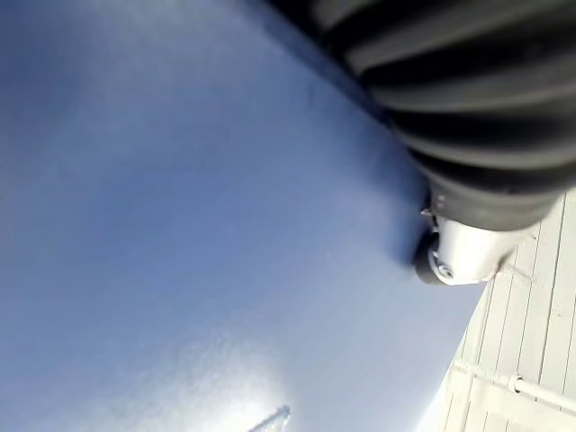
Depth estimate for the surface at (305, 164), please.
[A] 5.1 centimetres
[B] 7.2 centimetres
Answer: B
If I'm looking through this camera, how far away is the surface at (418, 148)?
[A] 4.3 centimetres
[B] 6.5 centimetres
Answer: B
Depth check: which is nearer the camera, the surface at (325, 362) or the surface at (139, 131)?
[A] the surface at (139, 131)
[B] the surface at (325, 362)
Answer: A
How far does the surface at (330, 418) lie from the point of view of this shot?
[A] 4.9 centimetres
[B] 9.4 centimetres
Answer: B
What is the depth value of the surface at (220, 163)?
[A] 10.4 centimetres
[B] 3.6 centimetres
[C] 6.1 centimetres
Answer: C
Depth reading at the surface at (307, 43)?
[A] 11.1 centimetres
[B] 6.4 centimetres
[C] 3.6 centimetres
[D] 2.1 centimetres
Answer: B
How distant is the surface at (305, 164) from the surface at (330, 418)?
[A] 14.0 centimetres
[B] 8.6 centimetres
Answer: B
